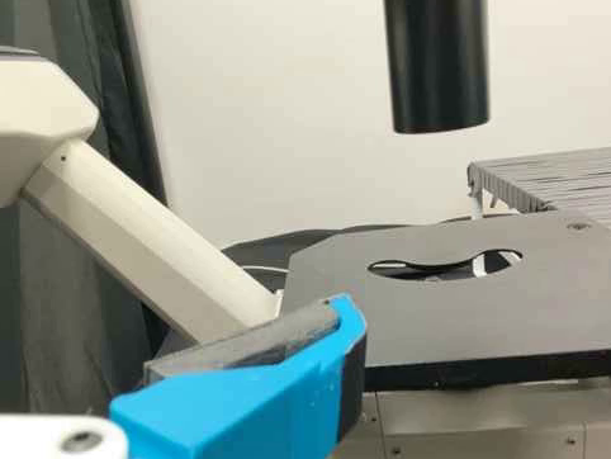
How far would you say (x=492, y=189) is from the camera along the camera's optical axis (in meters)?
0.685

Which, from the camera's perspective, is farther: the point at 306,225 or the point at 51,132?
the point at 306,225

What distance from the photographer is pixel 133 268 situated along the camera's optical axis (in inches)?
11.13

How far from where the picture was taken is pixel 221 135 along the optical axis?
956 millimetres

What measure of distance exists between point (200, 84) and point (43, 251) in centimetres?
39.8

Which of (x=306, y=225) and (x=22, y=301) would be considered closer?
(x=22, y=301)

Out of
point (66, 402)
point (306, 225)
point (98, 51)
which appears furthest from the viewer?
point (306, 225)

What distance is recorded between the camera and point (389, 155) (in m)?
0.943

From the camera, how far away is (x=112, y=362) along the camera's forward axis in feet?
2.858

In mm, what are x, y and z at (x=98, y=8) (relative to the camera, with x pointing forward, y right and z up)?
(832, -311, 332)

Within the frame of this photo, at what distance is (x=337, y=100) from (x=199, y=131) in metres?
0.243

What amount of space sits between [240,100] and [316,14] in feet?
0.601

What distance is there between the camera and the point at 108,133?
34.96 inches

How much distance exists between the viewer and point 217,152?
96.5 cm

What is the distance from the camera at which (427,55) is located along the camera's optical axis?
252 mm

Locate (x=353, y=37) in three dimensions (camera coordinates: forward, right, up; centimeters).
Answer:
(89.4, 7.5, 30.6)

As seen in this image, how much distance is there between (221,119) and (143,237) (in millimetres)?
700

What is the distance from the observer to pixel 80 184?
0.917 ft

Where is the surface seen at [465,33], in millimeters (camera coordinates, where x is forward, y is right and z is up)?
(249, 70, 86)

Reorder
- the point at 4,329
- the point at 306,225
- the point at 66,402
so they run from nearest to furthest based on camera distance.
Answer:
the point at 4,329, the point at 66,402, the point at 306,225

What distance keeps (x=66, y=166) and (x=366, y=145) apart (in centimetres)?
70.7

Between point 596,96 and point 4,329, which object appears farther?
point 596,96

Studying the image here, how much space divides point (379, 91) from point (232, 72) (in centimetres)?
24.5
